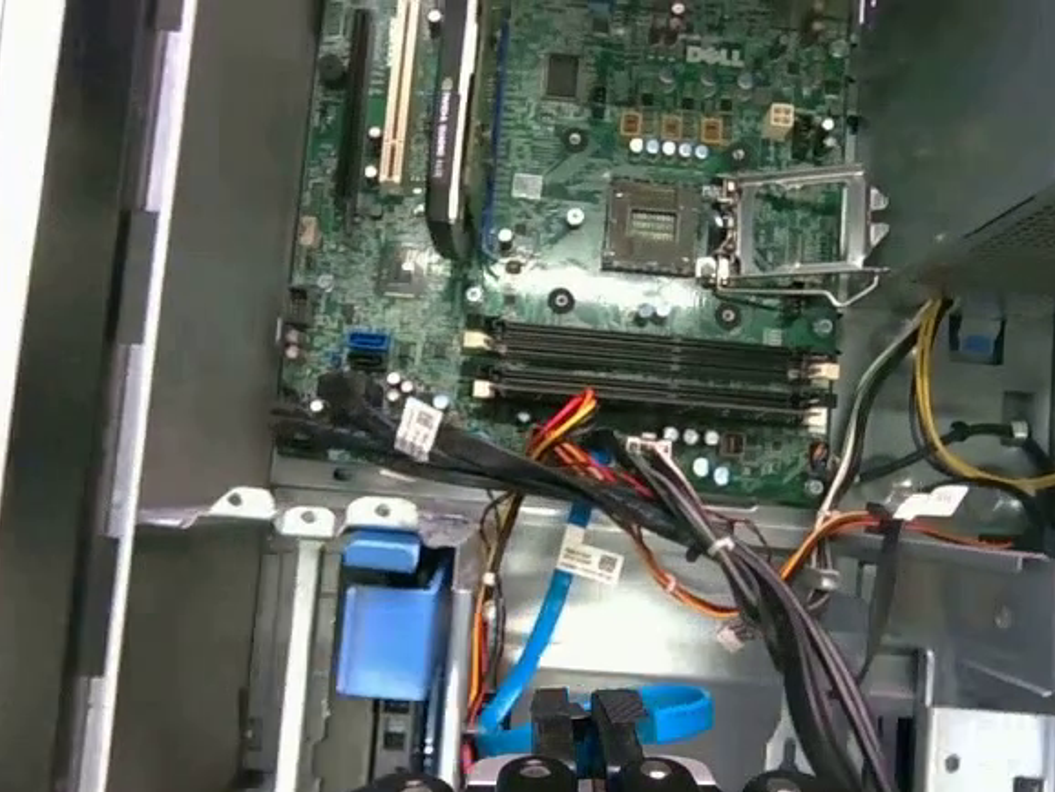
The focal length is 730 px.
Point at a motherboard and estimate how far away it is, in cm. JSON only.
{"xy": [566, 196], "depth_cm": 32.5}
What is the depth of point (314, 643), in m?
0.179
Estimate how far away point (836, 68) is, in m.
0.329
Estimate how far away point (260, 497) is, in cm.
17.4
